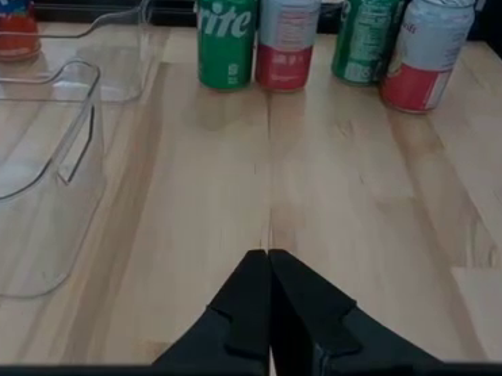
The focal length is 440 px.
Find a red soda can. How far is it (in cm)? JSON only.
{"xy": [439, 15], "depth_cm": 43.0}
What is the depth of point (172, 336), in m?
0.296
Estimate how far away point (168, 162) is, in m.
0.429
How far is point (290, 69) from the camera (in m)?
0.506
